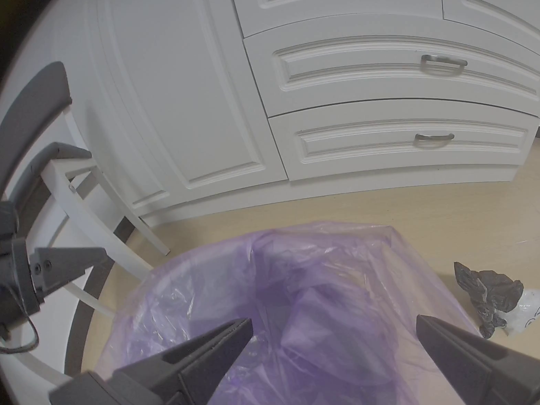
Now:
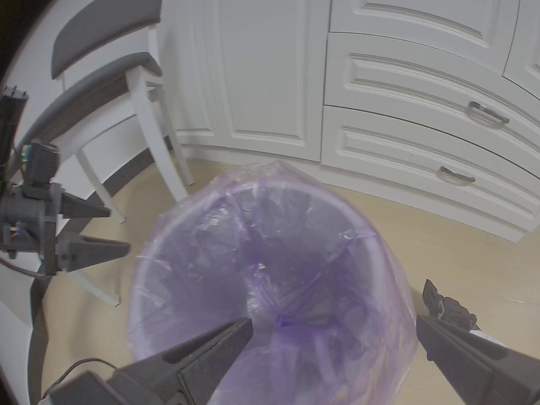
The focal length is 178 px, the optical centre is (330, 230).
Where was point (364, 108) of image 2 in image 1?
[312, 104]
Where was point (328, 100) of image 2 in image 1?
[271, 111]
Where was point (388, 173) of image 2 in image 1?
[363, 163]
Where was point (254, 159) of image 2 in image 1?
[219, 203]
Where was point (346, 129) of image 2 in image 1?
[301, 134]
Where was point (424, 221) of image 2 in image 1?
[418, 197]
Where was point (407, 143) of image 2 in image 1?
[371, 124]
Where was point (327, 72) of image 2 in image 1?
[258, 82]
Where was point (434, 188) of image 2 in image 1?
[415, 159]
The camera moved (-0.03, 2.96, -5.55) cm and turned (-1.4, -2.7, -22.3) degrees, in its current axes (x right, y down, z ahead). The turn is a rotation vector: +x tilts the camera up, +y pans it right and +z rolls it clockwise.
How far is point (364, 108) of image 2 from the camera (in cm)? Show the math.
Match in image 1: (312, 104)
Lens distortion: too large to triangulate
Estimated depth ≈ 38.5 cm
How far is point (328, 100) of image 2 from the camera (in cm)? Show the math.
Match in image 1: (271, 111)
Lens distortion: too large to triangulate
Estimated depth ≈ 39.6 cm
